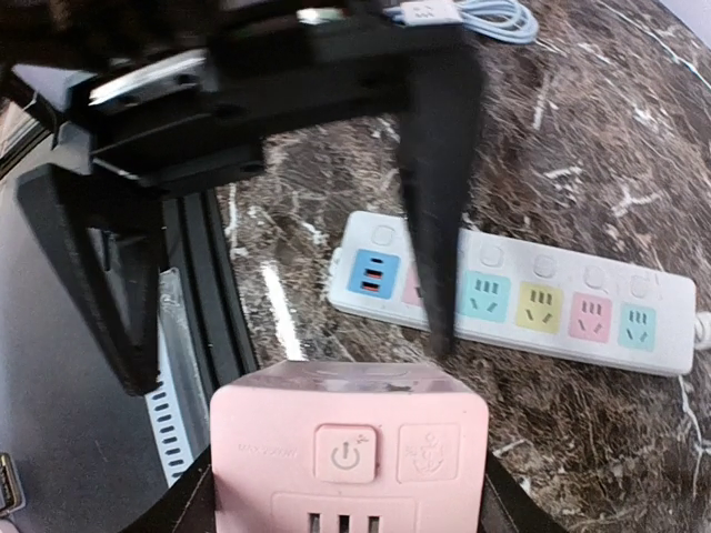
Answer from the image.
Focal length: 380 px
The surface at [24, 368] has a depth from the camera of 37.2 centimeters.
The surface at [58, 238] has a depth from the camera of 9.0 centimeters.
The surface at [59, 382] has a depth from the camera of 35.1 centimeters.
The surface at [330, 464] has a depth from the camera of 7.0 centimeters.
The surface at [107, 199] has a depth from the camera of 11.1 centimeters.
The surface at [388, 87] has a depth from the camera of 9.4 centimeters.
